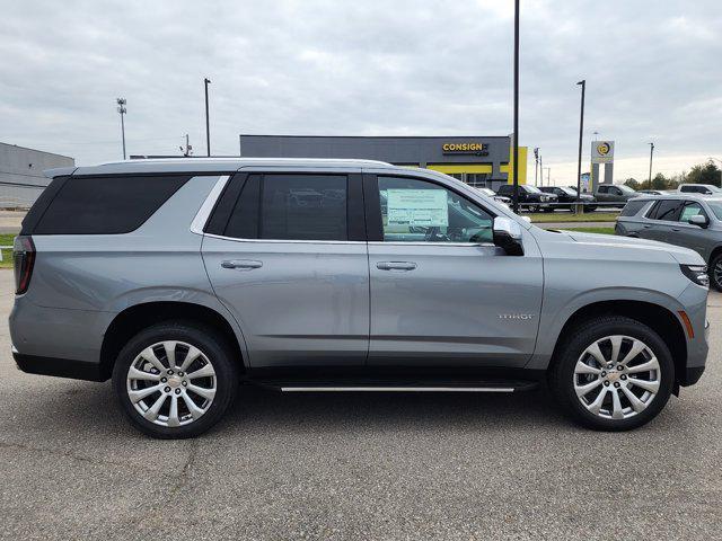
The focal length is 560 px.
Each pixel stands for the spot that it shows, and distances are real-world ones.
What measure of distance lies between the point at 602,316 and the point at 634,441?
846 mm

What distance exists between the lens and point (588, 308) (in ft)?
12.6

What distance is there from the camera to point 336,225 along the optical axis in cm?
379

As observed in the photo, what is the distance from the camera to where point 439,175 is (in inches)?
155

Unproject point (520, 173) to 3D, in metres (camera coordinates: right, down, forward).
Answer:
(15.12, -9.24, 52.78)

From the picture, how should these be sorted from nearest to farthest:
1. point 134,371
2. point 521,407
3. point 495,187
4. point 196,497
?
1. point 196,497
2. point 134,371
3. point 521,407
4. point 495,187

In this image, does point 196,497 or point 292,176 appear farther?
point 292,176

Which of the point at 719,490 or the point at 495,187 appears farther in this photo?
the point at 495,187

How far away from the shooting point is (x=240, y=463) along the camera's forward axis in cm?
339

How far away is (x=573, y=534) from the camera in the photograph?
266 cm

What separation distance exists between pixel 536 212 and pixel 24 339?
104 feet

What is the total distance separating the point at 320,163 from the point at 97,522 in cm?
253

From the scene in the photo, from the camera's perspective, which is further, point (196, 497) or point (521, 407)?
point (521, 407)

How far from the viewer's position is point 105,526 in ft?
8.96

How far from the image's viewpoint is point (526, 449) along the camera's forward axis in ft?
11.7

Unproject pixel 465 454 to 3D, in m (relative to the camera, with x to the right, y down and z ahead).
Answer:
(0.66, 1.16, 3.51)

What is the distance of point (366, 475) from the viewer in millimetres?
3250

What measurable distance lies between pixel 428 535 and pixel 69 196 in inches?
123

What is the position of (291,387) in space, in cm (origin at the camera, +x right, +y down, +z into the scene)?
(-46, 78, 370)

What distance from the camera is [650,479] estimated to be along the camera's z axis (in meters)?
3.19

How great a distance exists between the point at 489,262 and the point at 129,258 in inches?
93.6

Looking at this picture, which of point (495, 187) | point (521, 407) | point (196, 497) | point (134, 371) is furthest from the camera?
point (495, 187)

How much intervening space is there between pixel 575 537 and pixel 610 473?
0.77m
